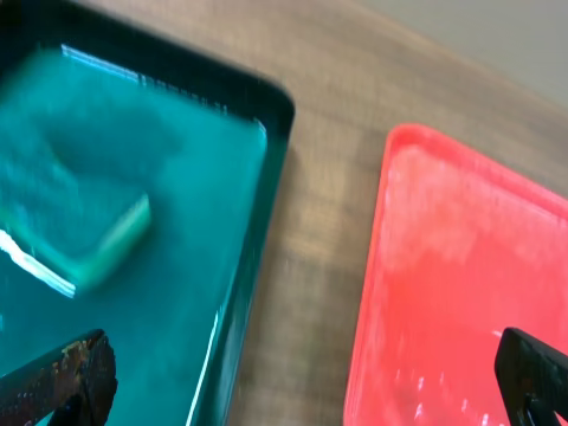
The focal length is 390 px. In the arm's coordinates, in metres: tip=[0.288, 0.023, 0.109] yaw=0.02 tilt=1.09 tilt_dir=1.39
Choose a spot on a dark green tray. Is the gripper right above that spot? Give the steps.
Dark green tray: at (19, 28)
Spot straight below the gripper: (222, 406)
Gap right in the image ≈ -0.157 m
Gap up in the image ≈ 0.205 m
Image right, in the arm's axes = (cos(yaw), sin(yaw)) = (cos(0.02), sin(0.02)) = (1.000, 0.020)
Image up, in the arm's axes = (-sin(yaw), cos(yaw)) = (-0.020, 1.000)
Move = gap right * image right + gap up * image up = -0.157 * (1.000, 0.020) + 0.205 * (-0.020, 1.000) = (-0.161, 0.202) m
Target = tip + move = (0.288, 0.023) + (-0.161, 0.202) = (0.127, 0.225) m
Length of the move = sqrt((-0.161)^2 + 0.202^2) = 0.258 m
Lined up (within 0.02 m)? 0.258 >= 0.02, so no
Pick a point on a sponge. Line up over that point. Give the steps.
Sponge: at (75, 214)
Spot straight below the gripper: (222, 406)
Gap right in the image ≈ -0.084 m
Gap up in the image ≈ 0.076 m
Image right, in the arm's axes = (cos(yaw), sin(yaw)) = (cos(0.02), sin(0.02)) = (1.000, 0.020)
Image up, in the arm's axes = (-sin(yaw), cos(yaw)) = (-0.020, 1.000)
Move = gap right * image right + gap up * image up = -0.084 * (1.000, 0.020) + 0.076 * (-0.020, 1.000) = (-0.086, 0.074) m
Target = tip + move = (0.288, 0.023) + (-0.086, 0.074) = (0.202, 0.097) m
Length of the move = sqrt((-0.086)^2 + 0.074^2) = 0.113 m
Lined up before the move (within 0.02 m)? 0.113 >= 0.02, so no
